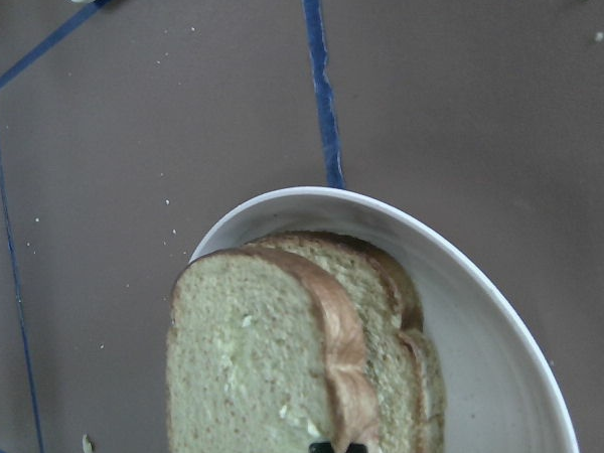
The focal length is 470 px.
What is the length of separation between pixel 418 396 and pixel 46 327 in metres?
0.391

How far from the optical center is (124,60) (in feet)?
1.021

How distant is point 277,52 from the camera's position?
0.751 feet

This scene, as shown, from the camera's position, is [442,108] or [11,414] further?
[11,414]

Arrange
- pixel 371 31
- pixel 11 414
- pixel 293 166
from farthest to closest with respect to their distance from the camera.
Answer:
pixel 11 414 > pixel 293 166 > pixel 371 31

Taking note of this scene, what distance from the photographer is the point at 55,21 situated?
1.192 feet

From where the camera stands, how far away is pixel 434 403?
0.577 feet

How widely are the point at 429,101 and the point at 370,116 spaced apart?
27 millimetres

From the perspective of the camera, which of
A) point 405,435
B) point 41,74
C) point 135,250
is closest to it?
point 405,435

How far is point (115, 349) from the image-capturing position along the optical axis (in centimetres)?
36.2

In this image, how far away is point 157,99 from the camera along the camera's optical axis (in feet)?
0.962

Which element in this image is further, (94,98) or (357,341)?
(94,98)

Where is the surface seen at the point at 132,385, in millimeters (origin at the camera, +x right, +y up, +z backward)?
(-128, -119, -351)

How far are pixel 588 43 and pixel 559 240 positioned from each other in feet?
0.213

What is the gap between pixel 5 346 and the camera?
512mm

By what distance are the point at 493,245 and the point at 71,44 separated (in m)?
0.337

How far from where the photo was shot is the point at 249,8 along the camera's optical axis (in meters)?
0.237

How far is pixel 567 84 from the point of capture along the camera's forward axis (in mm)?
154

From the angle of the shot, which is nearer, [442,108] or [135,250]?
[442,108]

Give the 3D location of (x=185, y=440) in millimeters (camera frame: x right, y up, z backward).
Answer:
(-46, -85, -186)

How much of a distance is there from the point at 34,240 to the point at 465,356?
1.325 feet

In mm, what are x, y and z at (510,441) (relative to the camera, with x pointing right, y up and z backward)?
(77, -79, -173)

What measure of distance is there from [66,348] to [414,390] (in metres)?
0.353
